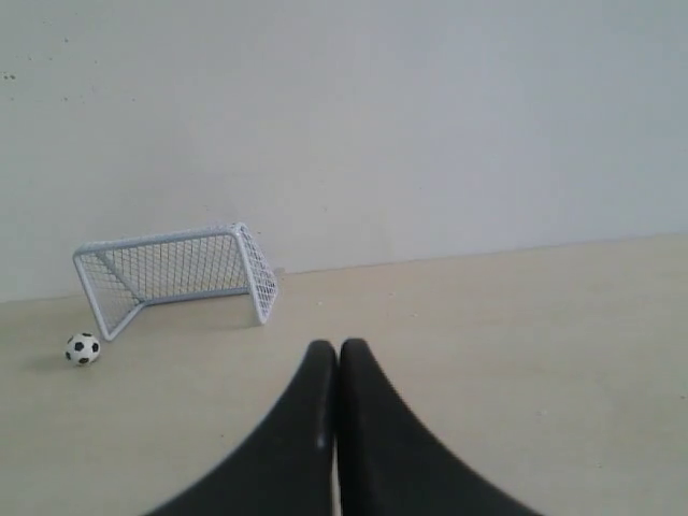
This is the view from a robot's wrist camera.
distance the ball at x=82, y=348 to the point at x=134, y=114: 11 inches
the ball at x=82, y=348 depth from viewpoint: 24 inches
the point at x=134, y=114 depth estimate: 26 inches
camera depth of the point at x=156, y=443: 18 inches
